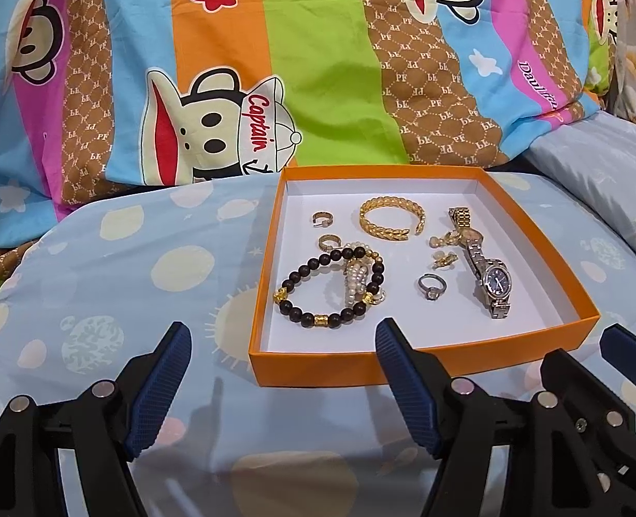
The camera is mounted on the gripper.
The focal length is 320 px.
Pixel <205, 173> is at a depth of 368 millimetres.
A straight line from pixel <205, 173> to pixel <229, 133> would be 58 millimetres long.
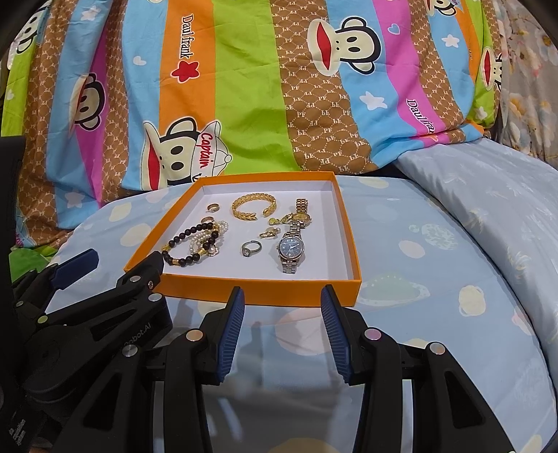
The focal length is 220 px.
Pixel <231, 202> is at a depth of 318 millimetres.
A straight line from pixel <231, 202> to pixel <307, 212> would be 113 millimetres long.
